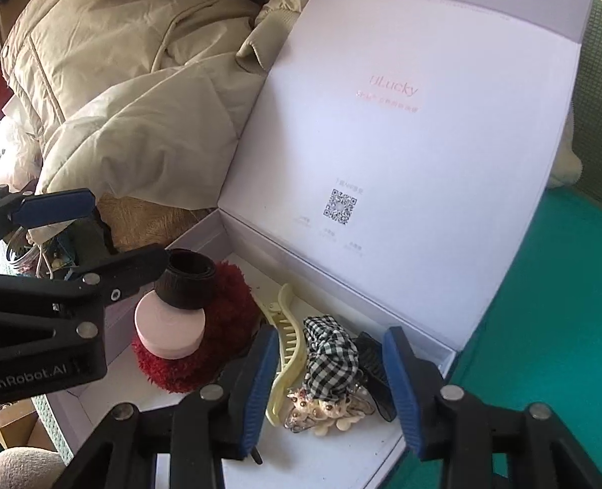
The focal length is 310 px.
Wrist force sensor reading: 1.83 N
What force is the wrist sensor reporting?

1.83 N

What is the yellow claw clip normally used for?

It is used to hold hair in place.

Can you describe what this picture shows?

Black gripper arms with blue pads reach over an open pale box of hair accessories and other small items, with a puffy beige fabric item behind it and a green surface to the right.

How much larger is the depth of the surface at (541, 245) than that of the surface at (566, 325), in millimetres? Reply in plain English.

Roughly 67 mm farther from the camera.

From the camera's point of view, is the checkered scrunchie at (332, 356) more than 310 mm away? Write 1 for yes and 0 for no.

0

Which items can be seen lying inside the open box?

A fuzzy dark red item, a round pale pink item, a black ring-shaped item, a yellow claw clip, a checkered scrunchie, a patterned scrunchie with pearl-like beads and a black clip.

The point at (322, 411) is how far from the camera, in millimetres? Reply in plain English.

The camera is 167 mm from the point at (322, 411).

